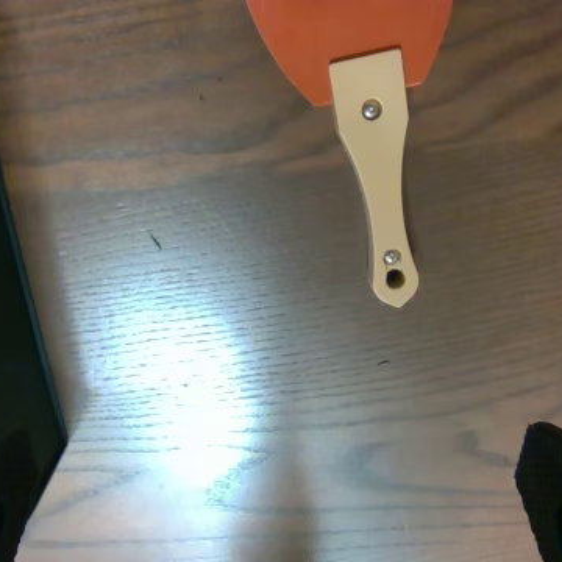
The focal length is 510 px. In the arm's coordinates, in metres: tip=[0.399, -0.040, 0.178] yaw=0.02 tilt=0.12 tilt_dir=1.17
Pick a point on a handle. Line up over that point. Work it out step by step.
Handle: at (366, 77)
Going straight down, the gripper lands at: (259, 231)
Gap right in the image ≈ 0.049 m
Gap up in the image ≈ 0.077 m
Image right, in the arm's axes = (cos(yaw), sin(yaw)) = (cos(0.02), sin(0.02)) = (1.000, 0.020)
Image up, in the arm's axes = (-sin(yaw), cos(yaw)) = (-0.020, 1.000)
Move = gap right × image right + gap up × image up = 0.049 × (1.000, 0.020) + 0.077 × (-0.020, 1.000) = (0.047, 0.078) m
New position = tip + move = (0.399, -0.040) + (0.047, 0.078) = (0.446, 0.038) m
Length of the move = √(0.047² + 0.078²) = 0.091 m
Lined up before moving (within 0.02 m)? 0.091 ≥ 0.02, so no
